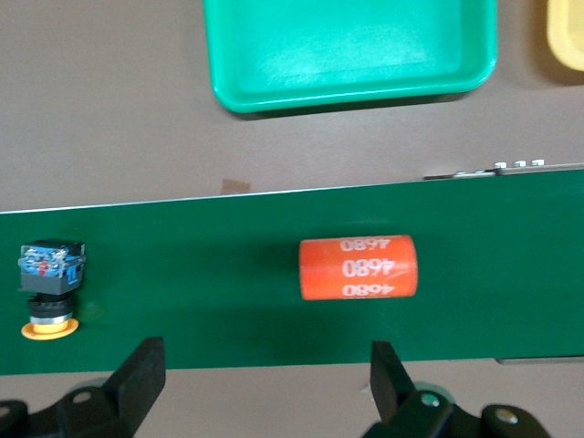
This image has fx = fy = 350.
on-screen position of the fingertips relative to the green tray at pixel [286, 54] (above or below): below
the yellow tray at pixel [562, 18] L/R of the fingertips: right
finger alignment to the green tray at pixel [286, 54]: 6 mm to the right, 198 mm up
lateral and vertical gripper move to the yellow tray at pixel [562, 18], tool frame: 235 mm to the right, 211 mm up
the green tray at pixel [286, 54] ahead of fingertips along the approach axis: 198 mm
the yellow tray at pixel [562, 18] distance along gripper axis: 151 mm
